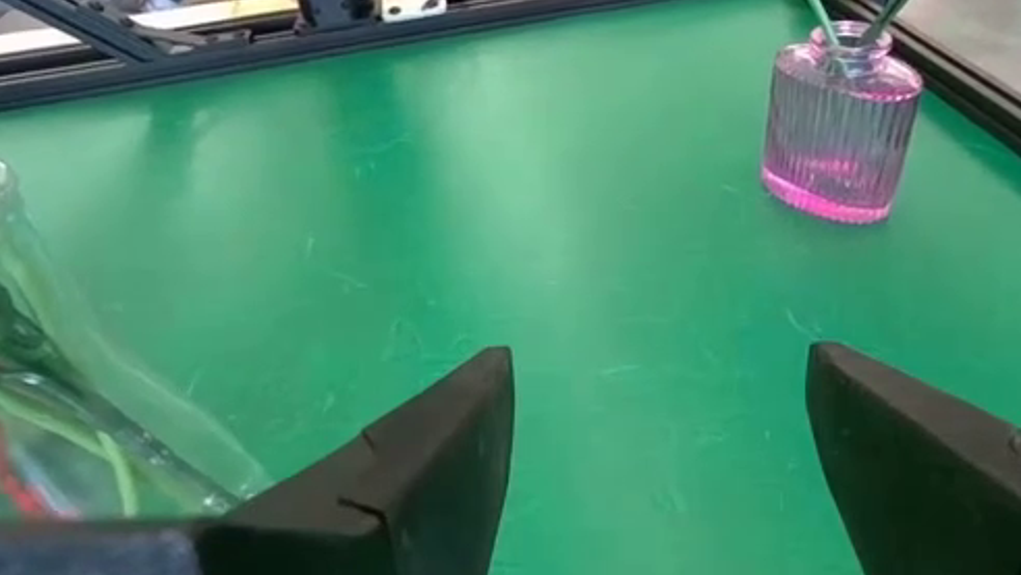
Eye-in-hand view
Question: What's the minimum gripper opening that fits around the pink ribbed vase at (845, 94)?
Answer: About 2.6 in

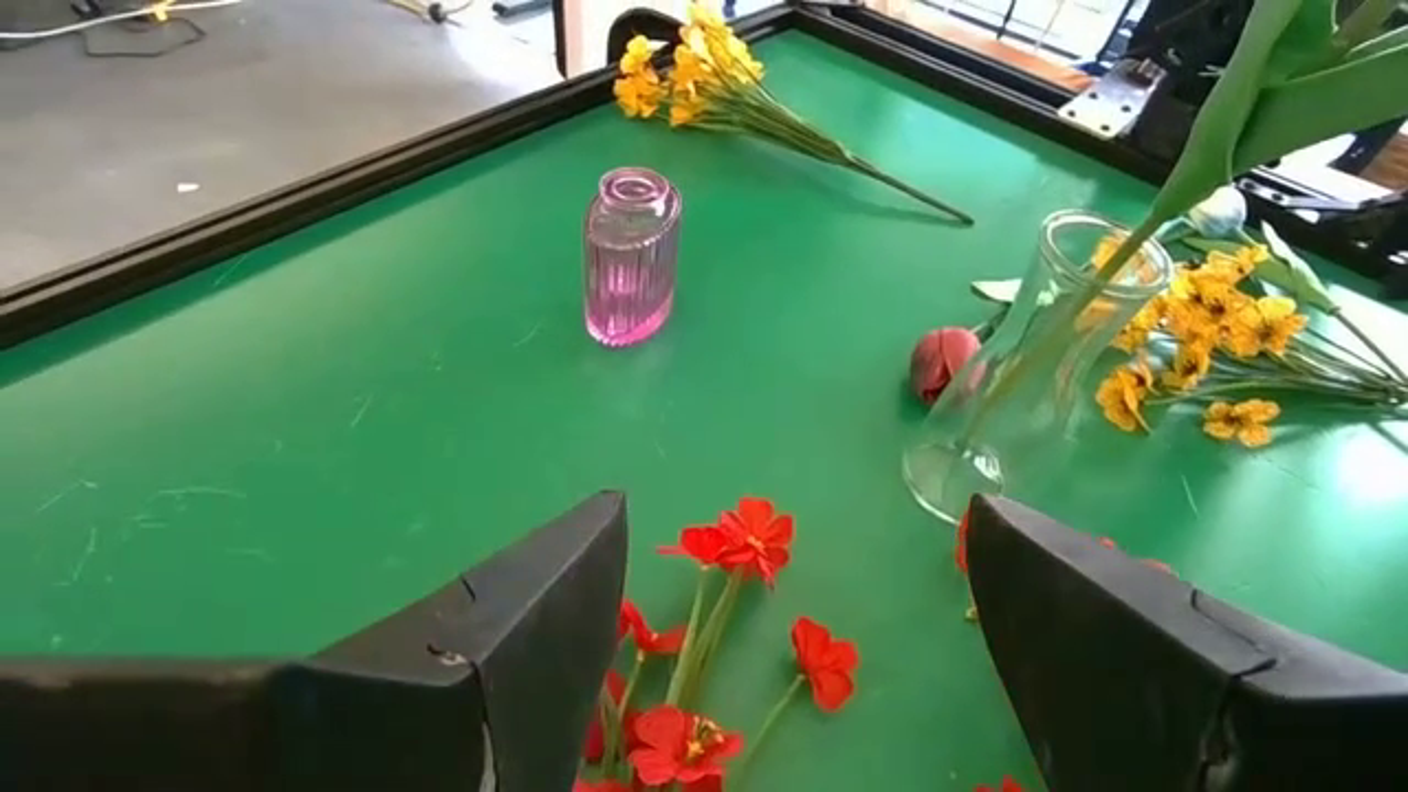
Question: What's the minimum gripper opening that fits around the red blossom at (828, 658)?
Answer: About 0.8 in

